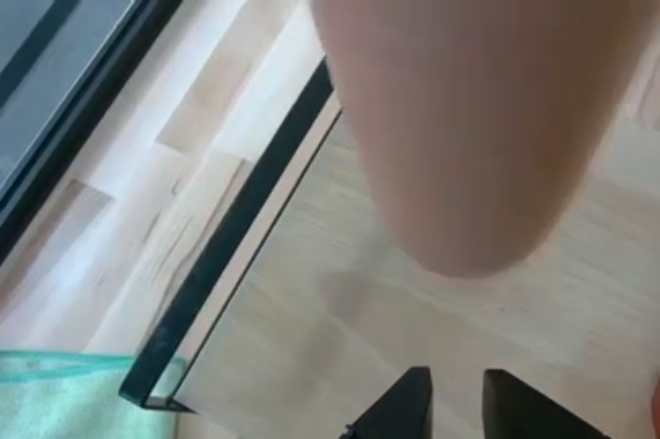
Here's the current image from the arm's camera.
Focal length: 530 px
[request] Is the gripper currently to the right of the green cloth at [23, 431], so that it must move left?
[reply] Yes
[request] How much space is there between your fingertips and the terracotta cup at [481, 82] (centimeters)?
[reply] About 6.3 centimeters
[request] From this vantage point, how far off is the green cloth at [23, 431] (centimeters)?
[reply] About 35.8 centimeters
